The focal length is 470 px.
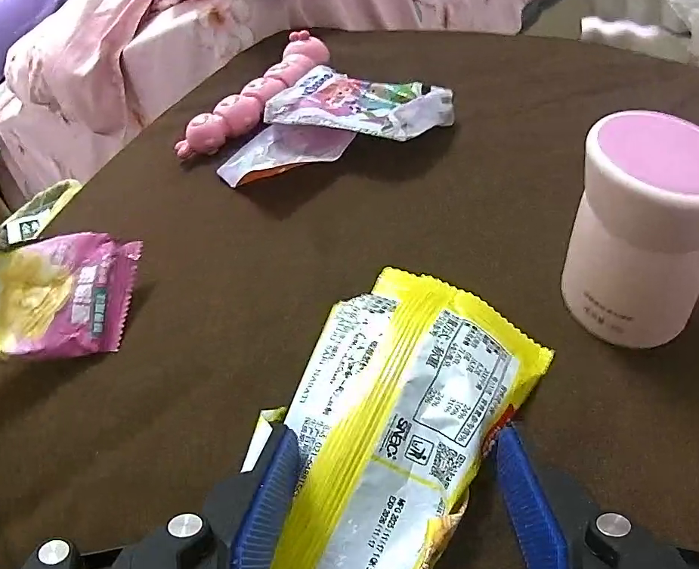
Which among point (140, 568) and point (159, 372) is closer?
point (140, 568)

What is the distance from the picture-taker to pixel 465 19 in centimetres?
58.5

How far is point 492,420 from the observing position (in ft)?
0.401

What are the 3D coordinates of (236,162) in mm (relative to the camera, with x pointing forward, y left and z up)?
(275, 70, 75)

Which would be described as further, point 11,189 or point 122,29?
point 11,189

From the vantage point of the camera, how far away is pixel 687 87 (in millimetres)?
245

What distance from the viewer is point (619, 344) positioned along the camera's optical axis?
0.140 m

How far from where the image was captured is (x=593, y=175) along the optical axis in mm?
117

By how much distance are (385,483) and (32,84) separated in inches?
34.00

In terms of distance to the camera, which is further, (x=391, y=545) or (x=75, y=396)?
(x=75, y=396)

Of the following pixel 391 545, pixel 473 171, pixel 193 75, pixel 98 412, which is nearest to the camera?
pixel 391 545

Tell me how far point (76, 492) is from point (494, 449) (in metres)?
0.160

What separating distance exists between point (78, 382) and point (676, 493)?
24.1cm

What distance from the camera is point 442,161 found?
0.755 feet

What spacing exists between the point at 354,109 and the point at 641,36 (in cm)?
189.1

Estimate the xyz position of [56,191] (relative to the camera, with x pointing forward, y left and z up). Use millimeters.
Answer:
(427, 318, 105)

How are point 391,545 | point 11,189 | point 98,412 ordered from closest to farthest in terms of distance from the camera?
point 391,545 → point 98,412 → point 11,189

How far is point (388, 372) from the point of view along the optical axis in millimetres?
123

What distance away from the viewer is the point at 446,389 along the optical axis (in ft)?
0.396

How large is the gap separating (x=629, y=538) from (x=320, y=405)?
8.4 cm

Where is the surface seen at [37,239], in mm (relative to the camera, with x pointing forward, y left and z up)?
(308, 247, 40)

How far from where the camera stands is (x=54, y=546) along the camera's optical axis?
0.064 m
